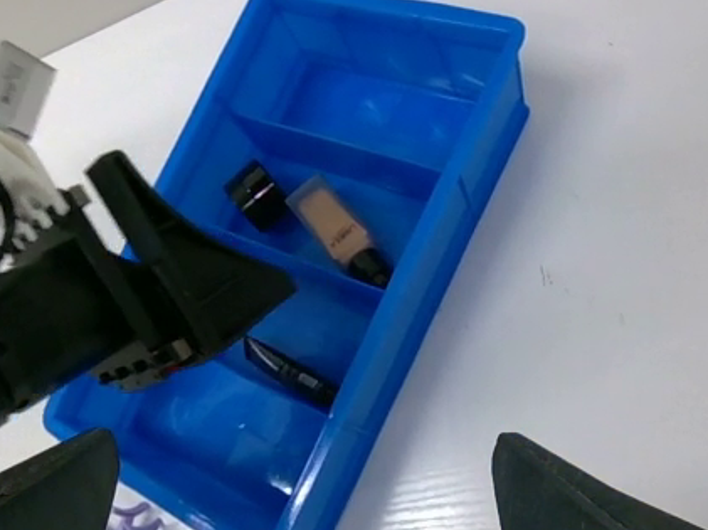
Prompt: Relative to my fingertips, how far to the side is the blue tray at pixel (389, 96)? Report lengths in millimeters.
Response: Right: 49 mm.

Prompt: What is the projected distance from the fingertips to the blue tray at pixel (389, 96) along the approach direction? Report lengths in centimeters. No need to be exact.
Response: About 39 cm.

